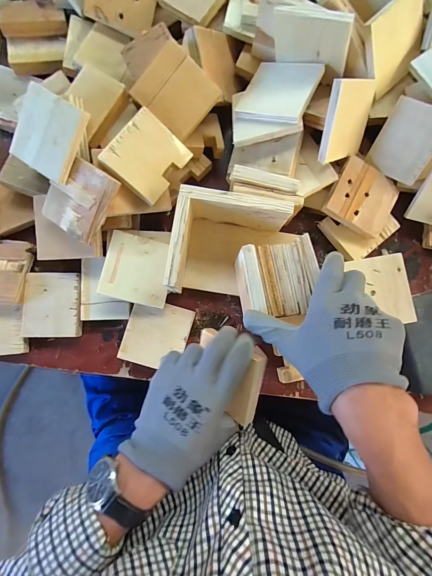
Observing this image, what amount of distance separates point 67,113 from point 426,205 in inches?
19.25

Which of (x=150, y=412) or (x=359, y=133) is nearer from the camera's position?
(x=150, y=412)

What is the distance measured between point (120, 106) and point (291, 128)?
0.229 meters

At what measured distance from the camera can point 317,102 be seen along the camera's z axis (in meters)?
0.395

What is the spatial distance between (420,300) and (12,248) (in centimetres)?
58.2

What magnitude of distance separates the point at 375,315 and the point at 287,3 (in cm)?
37.3

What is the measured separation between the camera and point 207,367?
30.9 cm

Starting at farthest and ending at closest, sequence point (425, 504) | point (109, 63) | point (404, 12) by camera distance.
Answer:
point (109, 63) → point (404, 12) → point (425, 504)

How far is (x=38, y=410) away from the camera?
3.184 feet

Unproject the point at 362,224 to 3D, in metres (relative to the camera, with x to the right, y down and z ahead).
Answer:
(0.207, -0.090, 0.422)

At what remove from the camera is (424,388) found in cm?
40.5

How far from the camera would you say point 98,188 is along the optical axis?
366 millimetres

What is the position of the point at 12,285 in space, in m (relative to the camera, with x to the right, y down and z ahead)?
(-0.283, -0.004, 0.415)

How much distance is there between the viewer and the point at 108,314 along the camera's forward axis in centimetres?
43.2

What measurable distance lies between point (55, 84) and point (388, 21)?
0.433 m

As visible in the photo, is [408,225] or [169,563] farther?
[408,225]

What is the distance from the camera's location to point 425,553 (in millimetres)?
236

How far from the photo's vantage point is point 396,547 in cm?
24.5

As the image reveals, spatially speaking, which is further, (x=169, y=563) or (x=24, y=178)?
(x=24, y=178)

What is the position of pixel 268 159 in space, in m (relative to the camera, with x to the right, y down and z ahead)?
(0.071, -0.176, 0.407)

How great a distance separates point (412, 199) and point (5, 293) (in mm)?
596

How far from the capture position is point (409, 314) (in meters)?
0.379

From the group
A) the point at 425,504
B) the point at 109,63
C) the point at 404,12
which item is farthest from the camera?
the point at 109,63
